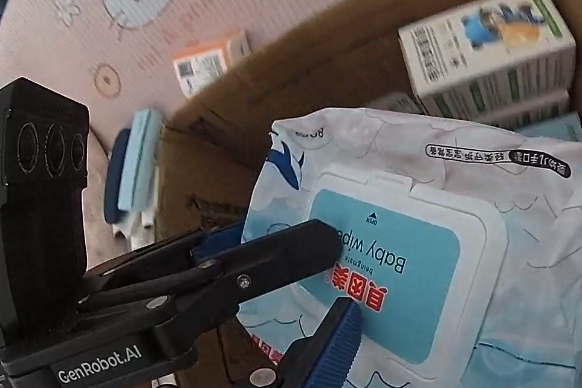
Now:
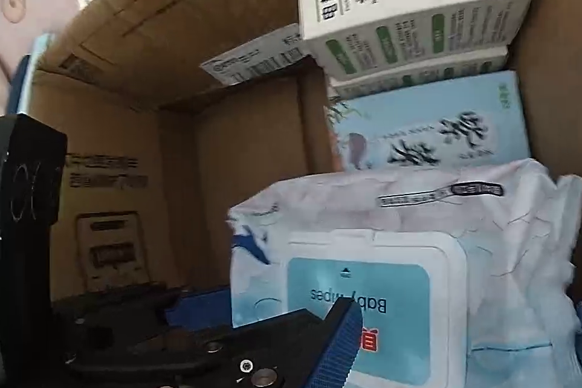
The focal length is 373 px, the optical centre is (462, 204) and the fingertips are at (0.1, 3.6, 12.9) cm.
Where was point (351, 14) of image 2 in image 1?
[450, 76]
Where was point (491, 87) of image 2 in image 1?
[561, 126]
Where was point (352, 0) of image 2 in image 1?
[449, 66]
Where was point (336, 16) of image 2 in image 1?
[439, 77]
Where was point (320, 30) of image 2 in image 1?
[428, 89]
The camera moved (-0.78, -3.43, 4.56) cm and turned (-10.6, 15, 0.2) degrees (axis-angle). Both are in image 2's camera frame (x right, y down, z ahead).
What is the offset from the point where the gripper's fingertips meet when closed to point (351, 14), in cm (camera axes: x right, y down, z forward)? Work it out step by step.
Match in image 1: (450, 76)
Lens distortion: too large to triangulate
Depth ≈ 13.9 cm
Right of the camera ≈ -4.7 cm
Down from the camera ≈ -8.1 cm
From the fingertips = (right, down, depth) - fingertips = (-4.7, -8.1, 13.9) - (0.1, 3.6, 12.9) = (-4.8, -11.7, 1.0) cm
Between the fingers? no
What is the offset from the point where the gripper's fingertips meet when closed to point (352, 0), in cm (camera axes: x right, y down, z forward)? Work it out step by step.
Match in image 1: (449, 66)
Lens distortion: too large to triangulate
Depth ≈ 13.9 cm
Right of the camera ≈ -4.7 cm
Down from the camera ≈ -8.8 cm
From the fingertips = (right, down, depth) - fingertips = (-4.7, -8.8, 13.9) - (0.1, 3.6, 12.9) = (-4.8, -12.4, 1.0) cm
Between the fingers? no
